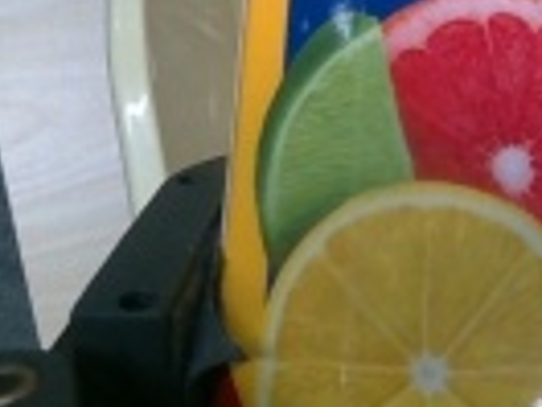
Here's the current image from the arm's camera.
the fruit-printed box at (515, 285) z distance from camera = 0.078 m
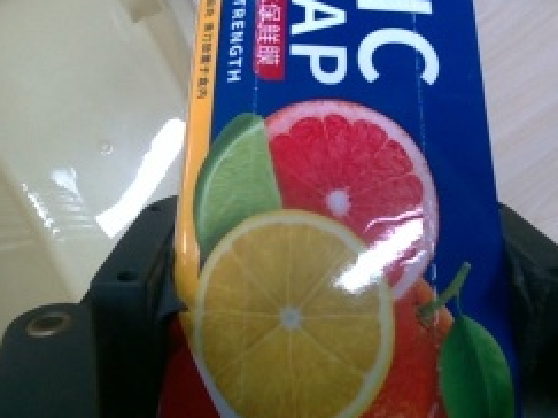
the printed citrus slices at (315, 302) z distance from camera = 0.078 m
